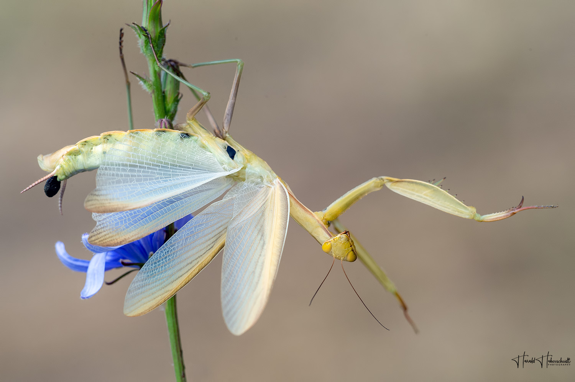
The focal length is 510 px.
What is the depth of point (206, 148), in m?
0.104
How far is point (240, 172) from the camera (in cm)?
10.9
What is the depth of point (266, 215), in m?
0.106
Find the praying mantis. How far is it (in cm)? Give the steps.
Position in the image: (232, 221)
Edges: (26, 188), (529, 208)
Size in the image = sqrt((529 - 26)**2 + (208 - 188)**2) = 503 px
Actual size ~ 9.9 cm
Depth = focal length * actual size / size in the image = 510 * 9.9 / 503 = 10.0 cm
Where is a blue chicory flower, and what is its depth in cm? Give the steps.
Position in the image: (113, 257)
Edges: (73, 270), (191, 216)
Size in the image = sqrt((191 - 73)**2 + (270 - 216)**2) = 130 px
Actual size ~ 2.6 cm
Depth = focal length * actual size / size in the image = 510 * 2.6 / 130 = 10.2 cm
